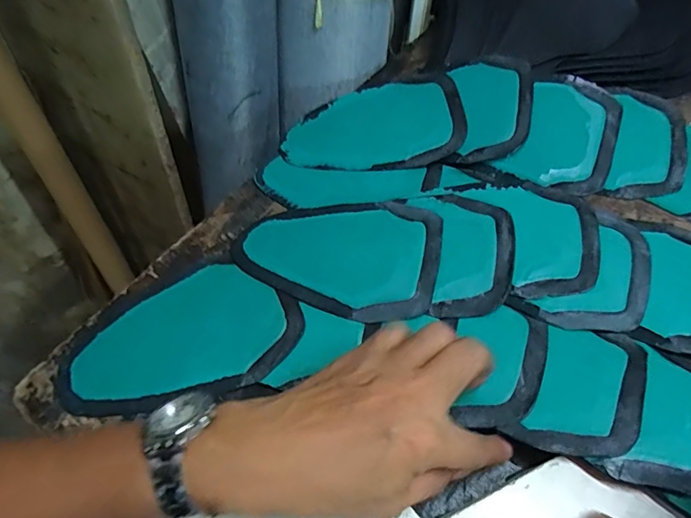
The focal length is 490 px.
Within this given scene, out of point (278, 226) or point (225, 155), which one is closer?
point (278, 226)

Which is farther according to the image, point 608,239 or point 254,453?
point 608,239

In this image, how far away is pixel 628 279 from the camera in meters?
0.340

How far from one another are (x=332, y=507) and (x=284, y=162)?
1.009 feet

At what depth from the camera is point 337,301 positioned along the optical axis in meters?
0.353

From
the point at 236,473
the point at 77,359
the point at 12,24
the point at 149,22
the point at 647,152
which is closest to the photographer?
the point at 236,473

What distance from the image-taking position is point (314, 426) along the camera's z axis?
9.04 inches

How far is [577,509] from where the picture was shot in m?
0.259

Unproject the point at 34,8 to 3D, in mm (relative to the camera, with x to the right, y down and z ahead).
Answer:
(-358, -288, 560)

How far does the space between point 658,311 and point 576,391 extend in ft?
0.305

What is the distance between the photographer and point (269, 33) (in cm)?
49.5

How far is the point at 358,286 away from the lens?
0.358 metres

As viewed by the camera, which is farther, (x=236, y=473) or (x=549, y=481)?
(x=549, y=481)

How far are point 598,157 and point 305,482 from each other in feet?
1.154

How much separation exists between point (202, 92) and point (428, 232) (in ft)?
1.010

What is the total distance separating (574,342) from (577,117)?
206 mm

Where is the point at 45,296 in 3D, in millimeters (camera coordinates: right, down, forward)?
(-573, 71, 928)

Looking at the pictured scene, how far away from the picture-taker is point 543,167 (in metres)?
0.412

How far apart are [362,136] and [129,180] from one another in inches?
16.85

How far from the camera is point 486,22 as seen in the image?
46.5cm

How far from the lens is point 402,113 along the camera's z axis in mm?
448

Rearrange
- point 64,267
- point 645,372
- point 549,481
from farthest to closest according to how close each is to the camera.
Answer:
1. point 64,267
2. point 645,372
3. point 549,481

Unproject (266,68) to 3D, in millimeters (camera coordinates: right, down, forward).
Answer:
(-83, -201, 512)
